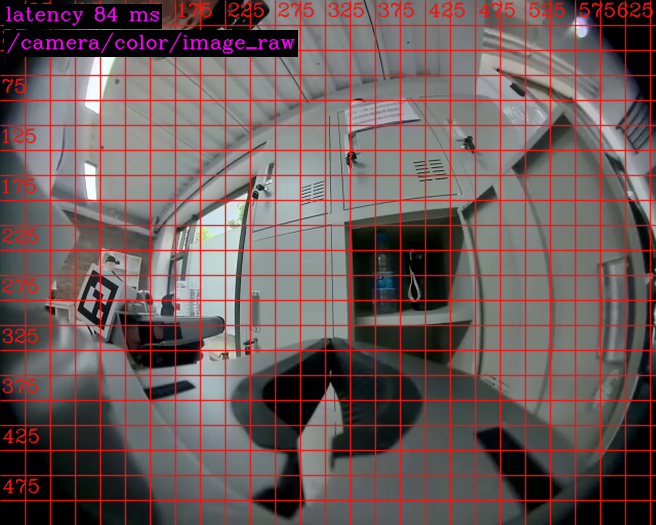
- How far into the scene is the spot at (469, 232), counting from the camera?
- 0.8 ft or so.
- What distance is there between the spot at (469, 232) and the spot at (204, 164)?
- It comes to 9.3 ft.
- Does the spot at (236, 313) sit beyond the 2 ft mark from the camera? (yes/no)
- Yes
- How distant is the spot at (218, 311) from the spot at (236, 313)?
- It's about 1.5 ft.
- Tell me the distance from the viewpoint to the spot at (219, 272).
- 5.6 ft, roughly.
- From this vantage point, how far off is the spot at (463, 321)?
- Its depth is about 0.9 ft.
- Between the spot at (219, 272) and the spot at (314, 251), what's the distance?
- Roughly 6.3 ft.
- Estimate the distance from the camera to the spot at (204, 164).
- Close to 5.4 ft.
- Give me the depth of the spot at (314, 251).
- The spot at (314, 251) sits about 1.1 ft away.
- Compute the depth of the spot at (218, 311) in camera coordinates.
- Maybe 5.3 ft.
